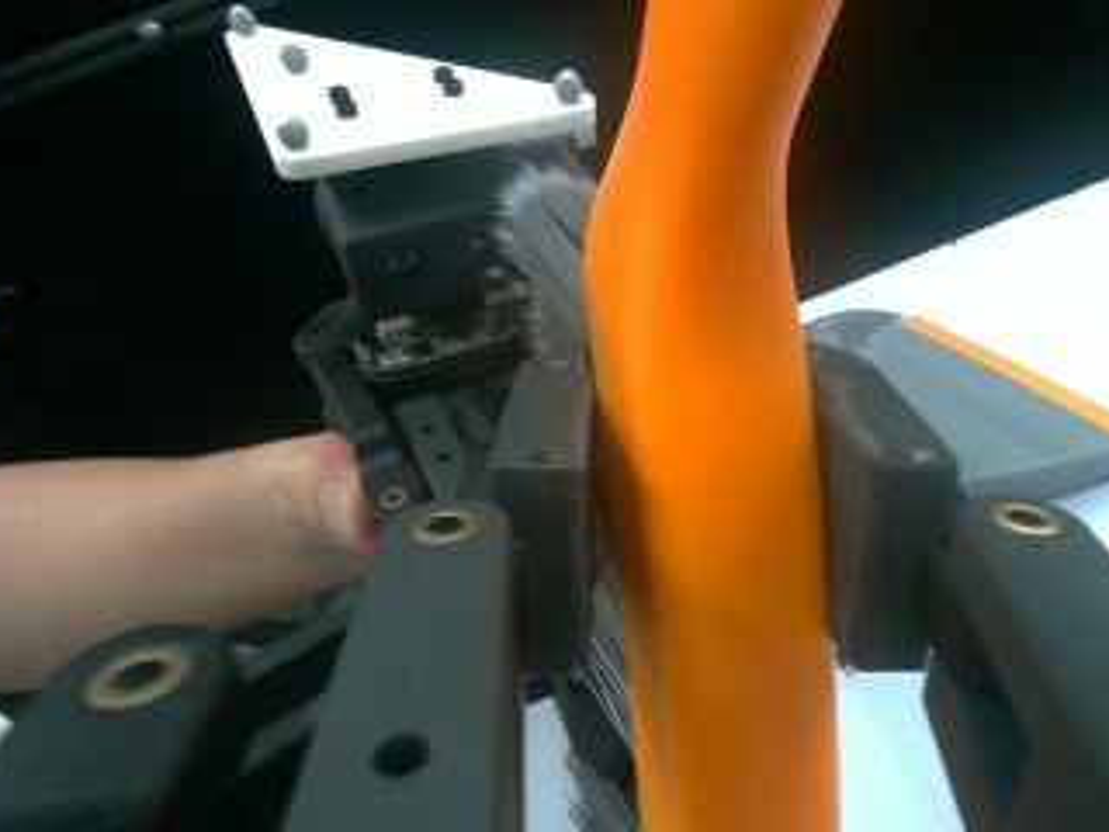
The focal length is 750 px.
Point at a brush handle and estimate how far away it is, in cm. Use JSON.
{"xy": [691, 286], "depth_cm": 7.8}
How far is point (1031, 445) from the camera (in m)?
0.316
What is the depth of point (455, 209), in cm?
15.9
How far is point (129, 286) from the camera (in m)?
0.845
